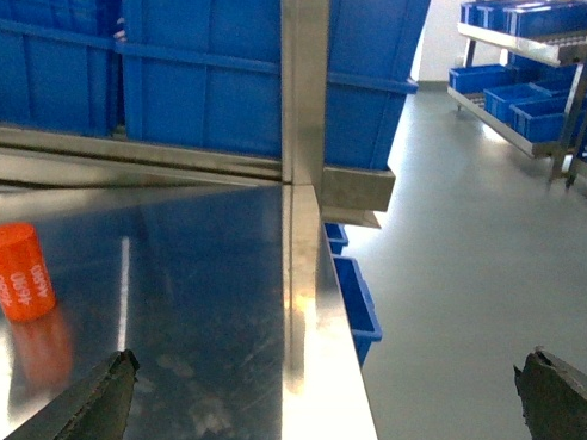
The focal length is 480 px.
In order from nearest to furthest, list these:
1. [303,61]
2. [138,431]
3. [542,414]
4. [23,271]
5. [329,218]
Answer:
[542,414], [138,431], [23,271], [303,61], [329,218]

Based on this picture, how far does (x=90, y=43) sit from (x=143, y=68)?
0.105 meters

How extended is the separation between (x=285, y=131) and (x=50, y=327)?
433mm

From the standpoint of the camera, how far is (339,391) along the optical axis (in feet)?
1.207

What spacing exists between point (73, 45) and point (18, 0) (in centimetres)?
9.8

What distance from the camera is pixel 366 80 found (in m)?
0.781

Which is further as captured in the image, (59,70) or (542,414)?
(59,70)

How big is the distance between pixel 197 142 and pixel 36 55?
29.5cm

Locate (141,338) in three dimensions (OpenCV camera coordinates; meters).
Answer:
(-0.139, 0.109, 0.426)

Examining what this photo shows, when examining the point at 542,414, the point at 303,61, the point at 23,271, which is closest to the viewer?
the point at 542,414

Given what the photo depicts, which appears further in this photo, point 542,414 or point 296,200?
point 296,200

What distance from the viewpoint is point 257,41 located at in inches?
29.71

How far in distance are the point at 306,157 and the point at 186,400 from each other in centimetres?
46.6

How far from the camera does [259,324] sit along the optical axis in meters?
0.446

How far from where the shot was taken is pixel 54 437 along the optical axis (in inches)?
2.84

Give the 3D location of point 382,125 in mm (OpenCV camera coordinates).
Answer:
(148, -156, 820)

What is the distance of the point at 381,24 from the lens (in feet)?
2.458

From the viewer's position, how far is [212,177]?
782mm

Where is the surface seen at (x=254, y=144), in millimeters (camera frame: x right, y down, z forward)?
(-67, -126, 824)

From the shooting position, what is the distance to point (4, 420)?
337 millimetres

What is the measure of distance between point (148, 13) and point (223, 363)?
567mm

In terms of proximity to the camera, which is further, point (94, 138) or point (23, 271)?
point (94, 138)

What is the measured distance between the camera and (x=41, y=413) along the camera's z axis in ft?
0.254
